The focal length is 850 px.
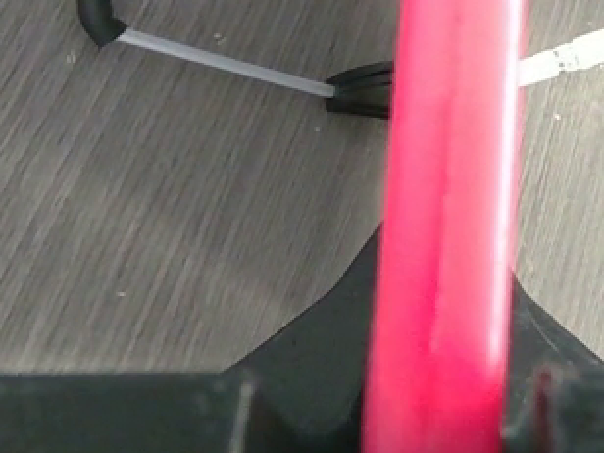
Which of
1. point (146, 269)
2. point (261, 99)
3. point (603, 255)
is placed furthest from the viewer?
point (603, 255)

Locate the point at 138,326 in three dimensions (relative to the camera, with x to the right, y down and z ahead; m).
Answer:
(-0.052, 0.032, 0.295)

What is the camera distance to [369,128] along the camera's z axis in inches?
13.76

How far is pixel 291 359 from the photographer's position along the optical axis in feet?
0.29

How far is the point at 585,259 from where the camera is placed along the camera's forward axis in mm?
423

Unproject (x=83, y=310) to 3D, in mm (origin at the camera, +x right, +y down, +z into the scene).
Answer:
(-68, 26, 286)

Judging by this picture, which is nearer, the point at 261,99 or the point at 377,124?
the point at 261,99

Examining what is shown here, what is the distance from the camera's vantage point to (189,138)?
306mm

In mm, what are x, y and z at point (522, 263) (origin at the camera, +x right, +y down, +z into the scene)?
(106, 18, 399)

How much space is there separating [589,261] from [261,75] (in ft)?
0.68

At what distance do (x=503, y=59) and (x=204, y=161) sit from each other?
0.814ft

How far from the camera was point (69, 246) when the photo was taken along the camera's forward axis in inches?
11.16

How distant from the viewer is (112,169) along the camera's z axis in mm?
291

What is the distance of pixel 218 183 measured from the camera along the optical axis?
1.023 feet

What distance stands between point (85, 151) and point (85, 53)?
0.105 feet

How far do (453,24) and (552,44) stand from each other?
376 mm

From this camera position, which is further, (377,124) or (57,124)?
(377,124)

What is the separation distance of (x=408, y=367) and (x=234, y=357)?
25.5 cm

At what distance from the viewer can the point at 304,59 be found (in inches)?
13.10

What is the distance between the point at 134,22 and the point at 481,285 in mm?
253

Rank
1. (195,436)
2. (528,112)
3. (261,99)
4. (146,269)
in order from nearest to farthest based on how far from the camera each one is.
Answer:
(195,436), (146,269), (261,99), (528,112)

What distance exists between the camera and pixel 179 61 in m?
0.30

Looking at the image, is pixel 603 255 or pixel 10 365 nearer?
pixel 10 365
